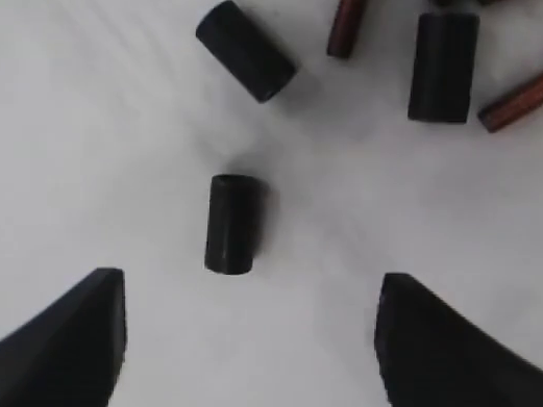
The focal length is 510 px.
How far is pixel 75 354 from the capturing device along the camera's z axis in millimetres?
89

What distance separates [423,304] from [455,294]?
9.6 centimetres

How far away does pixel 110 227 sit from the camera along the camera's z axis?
0.21m

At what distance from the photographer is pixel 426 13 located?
163mm

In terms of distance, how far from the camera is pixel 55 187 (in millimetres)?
211

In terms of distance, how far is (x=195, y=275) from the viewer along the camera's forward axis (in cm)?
20.7

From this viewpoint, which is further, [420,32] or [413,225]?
[413,225]

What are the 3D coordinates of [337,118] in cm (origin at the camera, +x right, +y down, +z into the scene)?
(2.4, -3.1, 18.4)

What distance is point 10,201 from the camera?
21.6cm

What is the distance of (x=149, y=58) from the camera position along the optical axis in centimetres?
19.3

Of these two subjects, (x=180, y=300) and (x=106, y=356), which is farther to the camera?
(x=180, y=300)

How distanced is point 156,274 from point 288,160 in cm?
7.2

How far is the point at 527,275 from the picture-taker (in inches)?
7.20

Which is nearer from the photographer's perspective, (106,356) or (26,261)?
(106,356)

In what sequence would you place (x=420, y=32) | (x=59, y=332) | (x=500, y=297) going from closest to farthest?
(x=59, y=332)
(x=420, y=32)
(x=500, y=297)

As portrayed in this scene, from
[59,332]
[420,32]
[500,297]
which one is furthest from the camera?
[500,297]

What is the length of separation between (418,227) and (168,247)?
3.77 inches

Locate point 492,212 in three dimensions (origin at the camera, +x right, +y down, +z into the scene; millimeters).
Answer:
(75, 3, 181)

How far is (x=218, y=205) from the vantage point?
183mm

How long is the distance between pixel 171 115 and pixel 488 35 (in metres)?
0.11

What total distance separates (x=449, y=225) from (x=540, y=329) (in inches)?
1.83

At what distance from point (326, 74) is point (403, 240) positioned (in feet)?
0.21

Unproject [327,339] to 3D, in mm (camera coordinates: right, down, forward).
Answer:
(21, 52, 201)
